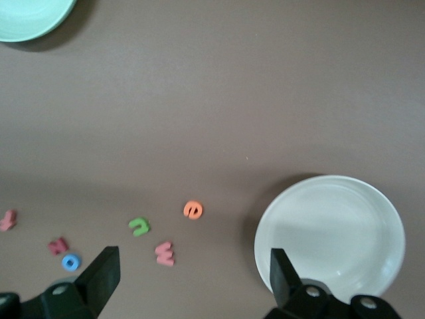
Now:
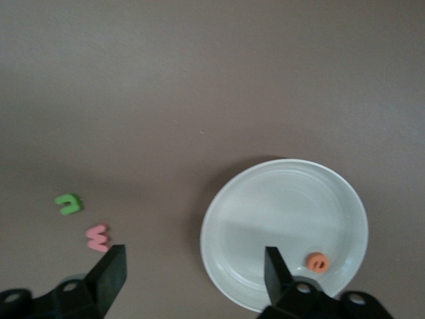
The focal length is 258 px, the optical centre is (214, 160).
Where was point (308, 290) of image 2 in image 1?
on the gripper
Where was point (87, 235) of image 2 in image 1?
[155, 252]
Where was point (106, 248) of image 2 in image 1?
[172, 262]
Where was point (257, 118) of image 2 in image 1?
[297, 142]
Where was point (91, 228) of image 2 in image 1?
[159, 245]
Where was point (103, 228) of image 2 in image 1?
[168, 244]
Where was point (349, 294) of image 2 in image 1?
on the gripper
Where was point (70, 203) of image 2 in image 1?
[140, 226]
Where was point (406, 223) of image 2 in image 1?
out of view
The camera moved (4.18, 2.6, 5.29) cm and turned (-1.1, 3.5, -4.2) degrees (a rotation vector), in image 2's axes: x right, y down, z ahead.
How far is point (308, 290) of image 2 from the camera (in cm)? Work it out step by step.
In image 1: it moves with the camera, so can't triangulate
Estimated depth ≈ 10.4 cm
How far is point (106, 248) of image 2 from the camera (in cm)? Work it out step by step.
In image 1: (172, 262)
Lens distortion: small
Without the rotation = (172, 262) rotated by (1.1, -3.5, 4.2) degrees = (149, 254)
Parallax in x = 149 − 106 = 43 px
Pixels from centre = 149 − 214 = -65 px
Depth = (focal length × move right − pixels from centre × move ahead) ÷ parallax = (258 × 4.18 − (-65) × 5.29) ÷ 43 = (1078.44 − (-343.85)) ÷ 43 = 1422.29 ÷ 43 = 33.1 cm
